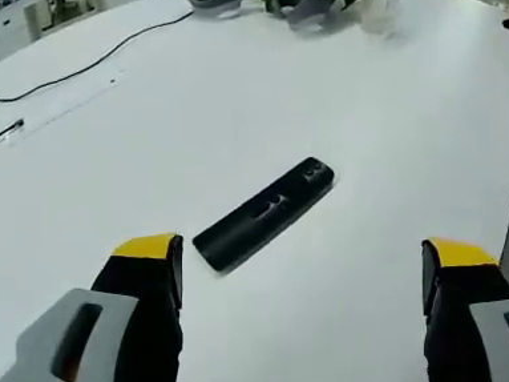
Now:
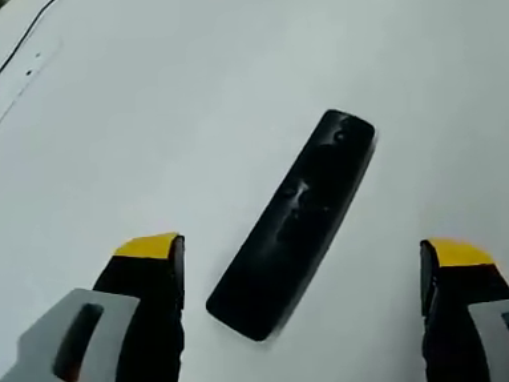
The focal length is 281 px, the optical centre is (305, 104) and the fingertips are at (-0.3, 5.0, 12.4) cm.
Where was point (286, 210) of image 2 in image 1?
[268, 207]
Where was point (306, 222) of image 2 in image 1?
[270, 216]
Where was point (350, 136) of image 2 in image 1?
[316, 174]
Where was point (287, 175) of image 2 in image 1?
[268, 187]
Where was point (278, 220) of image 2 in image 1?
[259, 210]
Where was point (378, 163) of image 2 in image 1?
[332, 197]
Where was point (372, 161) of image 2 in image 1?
[328, 195]
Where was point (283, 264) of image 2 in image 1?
[248, 235]
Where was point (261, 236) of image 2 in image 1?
[240, 216]
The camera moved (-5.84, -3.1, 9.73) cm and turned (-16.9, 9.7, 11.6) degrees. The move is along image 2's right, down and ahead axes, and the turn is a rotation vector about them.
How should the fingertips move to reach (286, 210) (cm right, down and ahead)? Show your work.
In image 1: (268, 207)
Lens distortion: small
Without the rotation = (268, 207) rotated by (16.9, -9.7, -11.6) degrees = (235, 132)
Parallax in y = 132 - 210 = -78 px
Pixels from centre = 132 - 104 = 28 px
Depth = (focal length * move down - pixels from centre * move ahead) / parallax = (281 * (-3.1) - 28 * 9.73) / (-78) = (-871.1 - 272.44) / (-78) = -1143.54 / (-78) = 14.7 cm
Right of the camera ~ -1.1 cm
Down from the camera ~ 5.8 cm
From the fingertips = (right, down, depth) - fingertips = (-1.1, 5.8, 14.7) - (-0.3, 5.0, 12.4) = (-0.8, 0.8, 2.3) cm
If I closed now, would that point be between the fingertips? no
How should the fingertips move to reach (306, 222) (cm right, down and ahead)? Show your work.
In image 1: (270, 216)
Lens distortion: small
Without the rotation = (270, 216) rotated by (16.9, -9.7, -11.6) degrees = (239, 139)
Parallax in y = 139 - 222 = -83 px
Pixels from centre = 139 - 104 = 35 px
Depth = (focal length * move down - pixels from centre * move ahead) / parallax = (281 * (-3.1) - 35 * 9.73) / (-83) = (-871.1 - 340.55) / (-83) = -1211.65 / (-83) = 14.6 cm
Right of the camera ~ 0.1 cm
Down from the camera ~ 6.5 cm
From the fingertips = (right, down, depth) - fingertips = (0.1, 6.5, 14.6) - (-0.3, 5.0, 12.4) = (0.4, 1.5, 2.2) cm
If I closed now, would that point be between the fingertips? no
